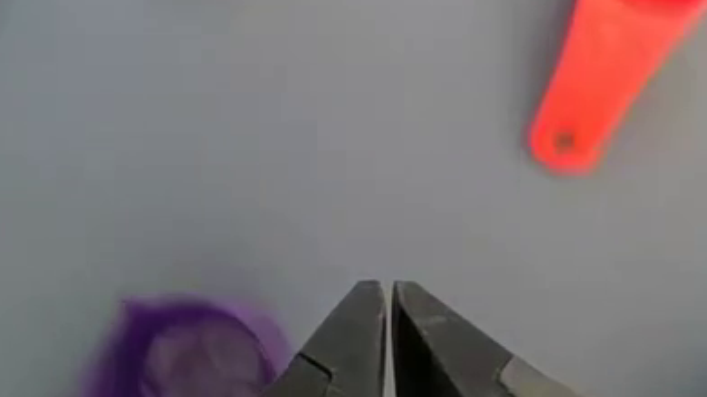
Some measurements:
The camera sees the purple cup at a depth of 27.3 centimetres.
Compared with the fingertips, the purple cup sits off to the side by 8.0 centimetres left.
